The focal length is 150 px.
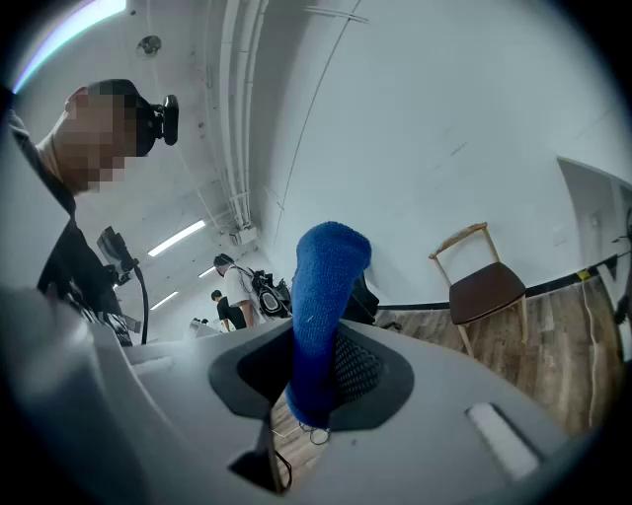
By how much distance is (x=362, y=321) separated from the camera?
1164 mm

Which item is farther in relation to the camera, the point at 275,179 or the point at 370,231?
the point at 275,179

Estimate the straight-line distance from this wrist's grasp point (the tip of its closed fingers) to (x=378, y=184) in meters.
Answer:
1.198

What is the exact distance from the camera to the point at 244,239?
395.5cm

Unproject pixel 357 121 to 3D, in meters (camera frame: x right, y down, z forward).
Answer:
(0.302, -0.920, 0.863)

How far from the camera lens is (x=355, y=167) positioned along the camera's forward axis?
1110mm

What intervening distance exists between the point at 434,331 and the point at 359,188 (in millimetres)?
1388

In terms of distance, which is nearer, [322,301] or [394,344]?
[394,344]

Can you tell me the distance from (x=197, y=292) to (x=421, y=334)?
19.115 ft

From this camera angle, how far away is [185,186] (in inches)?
81.69

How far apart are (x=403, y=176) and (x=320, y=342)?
3.712 ft

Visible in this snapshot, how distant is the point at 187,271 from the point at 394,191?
5592 millimetres

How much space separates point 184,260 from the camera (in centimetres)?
354.3

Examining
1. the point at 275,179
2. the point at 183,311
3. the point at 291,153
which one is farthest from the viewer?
the point at 183,311

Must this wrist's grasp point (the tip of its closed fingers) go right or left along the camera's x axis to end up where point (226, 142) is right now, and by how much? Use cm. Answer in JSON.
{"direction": "left", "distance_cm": 101.6}

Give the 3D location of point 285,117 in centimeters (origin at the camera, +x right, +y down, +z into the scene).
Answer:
(-32.7, -142.8, 129.7)

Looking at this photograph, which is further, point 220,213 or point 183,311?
point 183,311

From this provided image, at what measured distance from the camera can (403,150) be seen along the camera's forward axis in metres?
0.774

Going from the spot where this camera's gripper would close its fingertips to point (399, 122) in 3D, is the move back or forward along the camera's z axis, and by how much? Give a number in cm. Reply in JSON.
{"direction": "forward", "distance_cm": 57.7}

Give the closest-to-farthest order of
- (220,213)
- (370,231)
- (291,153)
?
(370,231) < (291,153) < (220,213)

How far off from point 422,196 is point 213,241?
4.794m

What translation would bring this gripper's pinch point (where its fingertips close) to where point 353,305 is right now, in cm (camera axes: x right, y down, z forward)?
(31.3, 41.3, 106.8)

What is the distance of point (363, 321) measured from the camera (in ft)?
3.818

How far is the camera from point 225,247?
177.16 inches

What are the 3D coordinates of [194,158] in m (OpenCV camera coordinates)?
(-2.016, -1.505, 1.831)

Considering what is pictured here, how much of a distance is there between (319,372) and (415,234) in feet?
4.031

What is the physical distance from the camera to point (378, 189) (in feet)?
3.529
